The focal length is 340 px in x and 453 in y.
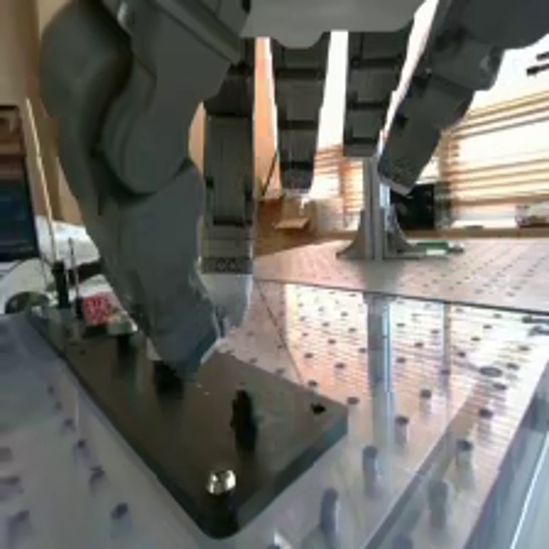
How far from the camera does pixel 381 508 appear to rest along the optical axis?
0.333ft

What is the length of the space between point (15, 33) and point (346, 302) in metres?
2.824

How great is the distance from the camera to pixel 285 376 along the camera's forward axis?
0.189 m

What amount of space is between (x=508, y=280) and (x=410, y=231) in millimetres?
2264

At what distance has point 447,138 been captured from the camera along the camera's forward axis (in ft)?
8.062

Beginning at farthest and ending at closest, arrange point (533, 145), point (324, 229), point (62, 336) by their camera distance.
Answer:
1. point (324, 229)
2. point (533, 145)
3. point (62, 336)

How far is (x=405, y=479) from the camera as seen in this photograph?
0.365ft

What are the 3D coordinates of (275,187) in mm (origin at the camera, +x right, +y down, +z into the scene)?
(-24, -671, 3488)

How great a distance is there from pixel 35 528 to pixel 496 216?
266.6 centimetres

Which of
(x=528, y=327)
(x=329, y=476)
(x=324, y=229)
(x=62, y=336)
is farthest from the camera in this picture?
(x=324, y=229)

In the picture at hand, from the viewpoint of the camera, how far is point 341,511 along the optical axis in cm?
10.3

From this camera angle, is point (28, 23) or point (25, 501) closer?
point (25, 501)

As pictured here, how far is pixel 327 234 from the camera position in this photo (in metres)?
3.069

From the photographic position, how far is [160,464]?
11.9cm

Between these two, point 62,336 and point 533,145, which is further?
point 533,145

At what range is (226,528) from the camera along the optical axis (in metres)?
0.098

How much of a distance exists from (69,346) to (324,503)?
224mm

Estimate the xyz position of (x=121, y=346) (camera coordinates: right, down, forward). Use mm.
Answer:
(-110, 39, 235)

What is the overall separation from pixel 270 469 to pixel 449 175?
272.9cm

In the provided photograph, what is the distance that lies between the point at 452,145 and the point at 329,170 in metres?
1.100

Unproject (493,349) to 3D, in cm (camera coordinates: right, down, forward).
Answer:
(12.5, 3.3, 19.3)

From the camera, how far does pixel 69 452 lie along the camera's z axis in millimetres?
144

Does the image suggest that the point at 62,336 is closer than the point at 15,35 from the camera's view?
Yes
